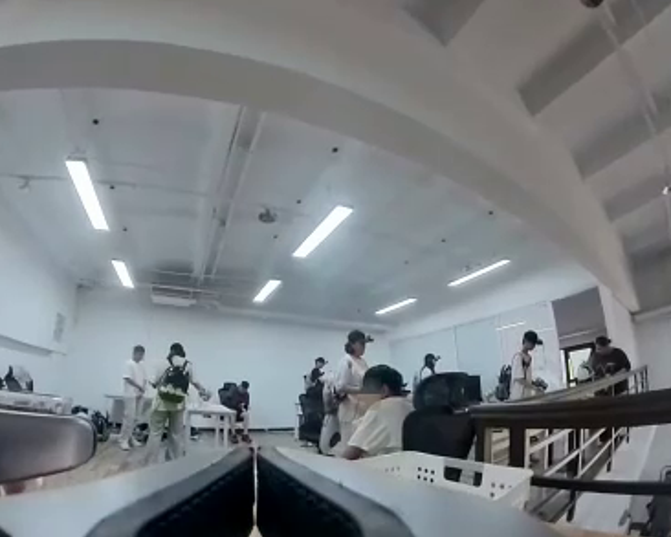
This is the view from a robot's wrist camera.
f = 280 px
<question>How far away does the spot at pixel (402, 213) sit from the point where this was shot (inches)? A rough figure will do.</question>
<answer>Approx. 177 inches.</answer>
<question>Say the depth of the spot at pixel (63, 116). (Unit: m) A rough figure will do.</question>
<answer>Approx. 1.73 metres.</answer>
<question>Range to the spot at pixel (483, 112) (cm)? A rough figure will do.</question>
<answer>Approx. 183 centimetres.</answer>
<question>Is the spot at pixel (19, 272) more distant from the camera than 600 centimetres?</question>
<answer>No.</answer>
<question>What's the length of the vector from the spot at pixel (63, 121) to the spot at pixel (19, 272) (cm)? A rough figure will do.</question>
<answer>Approx. 248 centimetres.</answer>
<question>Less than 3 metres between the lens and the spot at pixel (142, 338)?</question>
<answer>No.</answer>
